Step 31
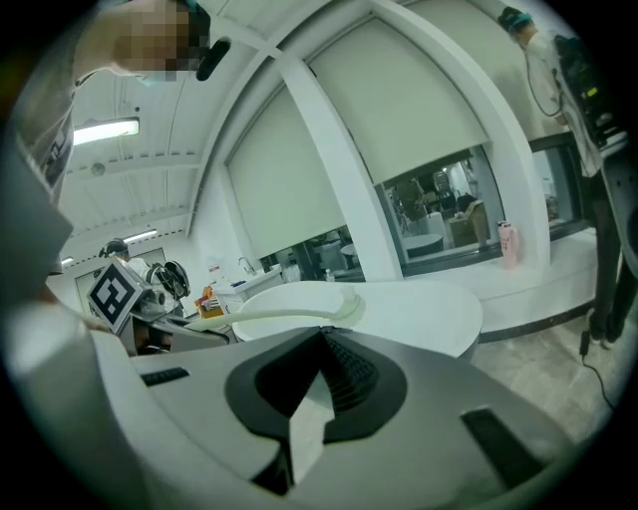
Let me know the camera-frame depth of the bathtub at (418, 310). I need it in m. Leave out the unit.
0.68
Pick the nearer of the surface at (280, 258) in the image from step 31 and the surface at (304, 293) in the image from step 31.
surface at (304, 293) in the image from step 31
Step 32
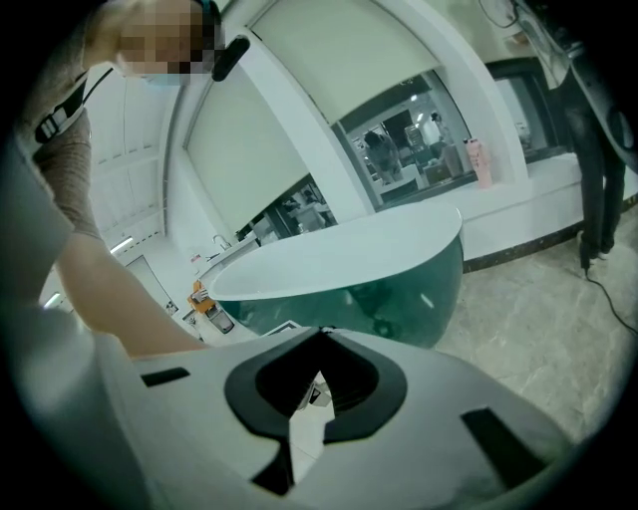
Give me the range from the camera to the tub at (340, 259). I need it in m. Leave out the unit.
0.90
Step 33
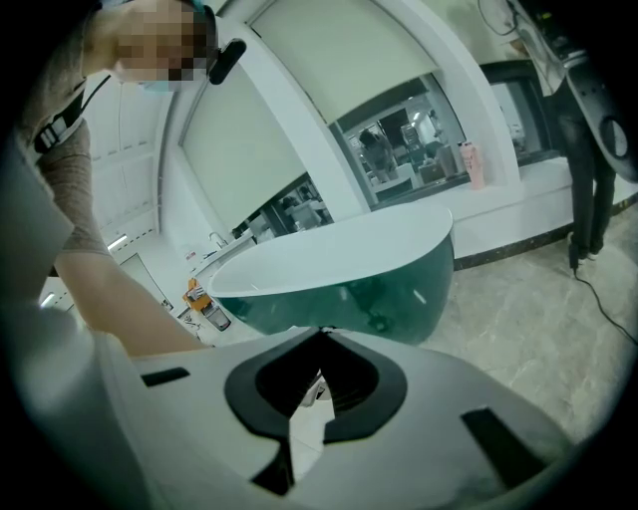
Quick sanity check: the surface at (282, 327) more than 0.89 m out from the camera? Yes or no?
no
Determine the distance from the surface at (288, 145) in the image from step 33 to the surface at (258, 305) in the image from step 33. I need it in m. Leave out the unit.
1.06
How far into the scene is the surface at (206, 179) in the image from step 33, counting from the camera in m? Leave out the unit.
1.51
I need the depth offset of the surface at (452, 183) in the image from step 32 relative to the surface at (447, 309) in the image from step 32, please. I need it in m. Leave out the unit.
0.36
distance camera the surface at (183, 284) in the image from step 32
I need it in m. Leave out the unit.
3.84
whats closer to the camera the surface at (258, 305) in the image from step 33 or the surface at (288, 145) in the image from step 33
surface at (258, 305) in the image from step 33
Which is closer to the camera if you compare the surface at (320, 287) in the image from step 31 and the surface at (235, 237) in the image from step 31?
surface at (320, 287) in the image from step 31
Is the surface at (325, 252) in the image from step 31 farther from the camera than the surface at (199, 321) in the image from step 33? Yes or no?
no
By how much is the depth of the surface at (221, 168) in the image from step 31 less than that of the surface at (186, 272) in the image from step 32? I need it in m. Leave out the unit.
2.09
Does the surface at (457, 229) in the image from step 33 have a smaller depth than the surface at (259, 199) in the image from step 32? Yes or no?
yes
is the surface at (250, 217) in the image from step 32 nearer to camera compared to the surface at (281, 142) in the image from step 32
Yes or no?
no
